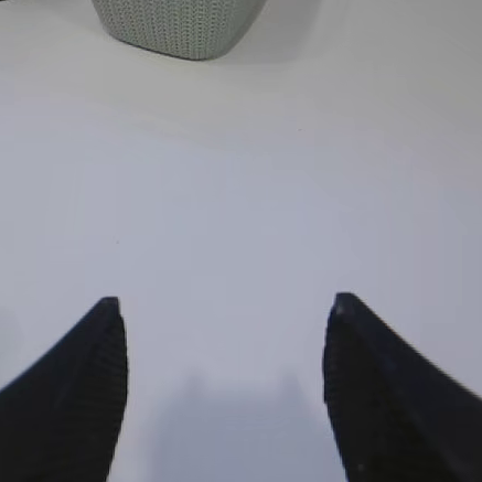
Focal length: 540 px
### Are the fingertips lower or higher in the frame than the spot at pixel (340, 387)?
higher

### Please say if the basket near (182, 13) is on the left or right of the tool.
left

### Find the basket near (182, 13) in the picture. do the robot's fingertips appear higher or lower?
lower

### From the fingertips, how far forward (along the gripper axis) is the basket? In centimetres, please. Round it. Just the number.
38

